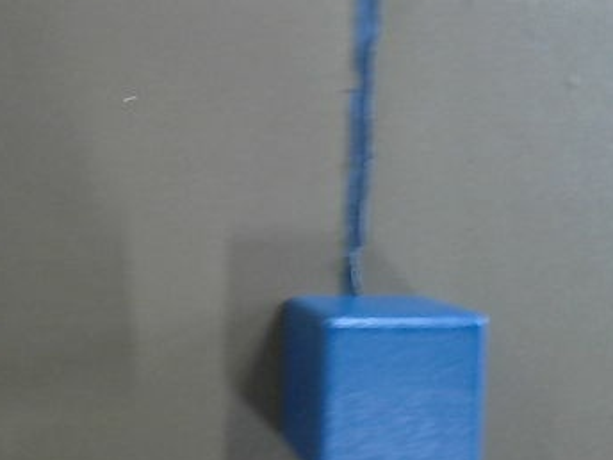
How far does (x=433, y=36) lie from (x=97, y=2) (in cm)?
11.3

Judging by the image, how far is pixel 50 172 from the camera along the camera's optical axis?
10.17 inches

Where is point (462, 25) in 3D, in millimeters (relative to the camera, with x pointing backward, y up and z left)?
(-288, 70, -53)

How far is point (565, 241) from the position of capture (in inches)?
11.78

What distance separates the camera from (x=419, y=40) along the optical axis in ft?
0.935

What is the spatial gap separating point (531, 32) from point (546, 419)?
0.442ft

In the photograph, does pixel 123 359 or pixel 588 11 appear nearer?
pixel 123 359

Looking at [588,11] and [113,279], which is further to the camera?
[588,11]

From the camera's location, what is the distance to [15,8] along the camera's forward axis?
25.4 cm

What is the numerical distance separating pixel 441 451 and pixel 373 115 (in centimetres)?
11.1

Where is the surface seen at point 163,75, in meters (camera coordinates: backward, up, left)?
(-0.266, 0.050, 0.047)

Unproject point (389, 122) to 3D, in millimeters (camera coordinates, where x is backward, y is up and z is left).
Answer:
(-283, 37, -28)

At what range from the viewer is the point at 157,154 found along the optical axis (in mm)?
266

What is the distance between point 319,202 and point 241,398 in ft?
0.230

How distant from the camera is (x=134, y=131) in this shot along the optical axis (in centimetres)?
26.4

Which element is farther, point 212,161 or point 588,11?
point 588,11

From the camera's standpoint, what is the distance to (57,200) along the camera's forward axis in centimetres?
25.9

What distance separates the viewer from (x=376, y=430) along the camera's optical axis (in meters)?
0.236

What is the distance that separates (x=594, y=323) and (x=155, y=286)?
0.155 metres

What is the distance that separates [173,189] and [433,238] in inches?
3.55

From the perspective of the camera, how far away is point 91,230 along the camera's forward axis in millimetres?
262
